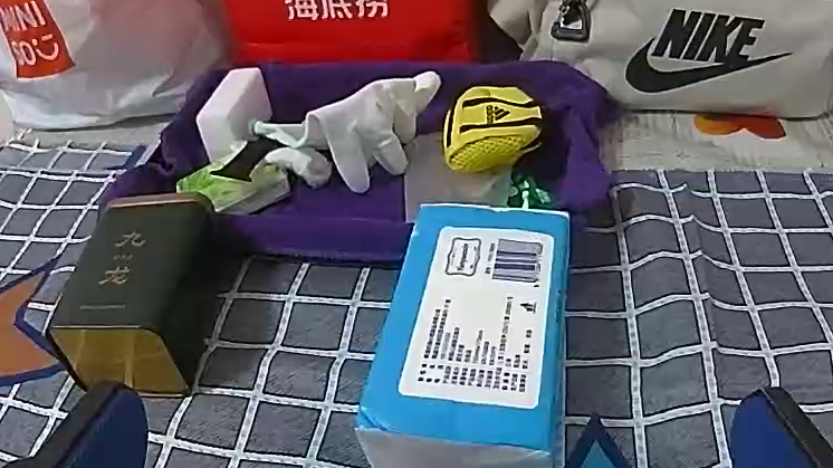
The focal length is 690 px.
With x increasing rightward, is the step dx from the image centre to the dark green tin at pixel (132, 308) positive?

no

If this image loads line by line from the bottom up, which of the yellow pouch at pixel (491, 127) or the blue tissue pack at pixel (472, 342) appears on screen first?

the blue tissue pack

In top-left-origin pixel coordinates, would checking whether the y of the blue tissue pack at pixel (472, 342) exceeds the y of the yellow pouch at pixel (491, 127) return true?

yes

Would `dist(the yellow pouch at pixel (491, 127)) < dist(the blue tissue pack at pixel (472, 342))` evaluate to true, with dist measured from the camera?

no

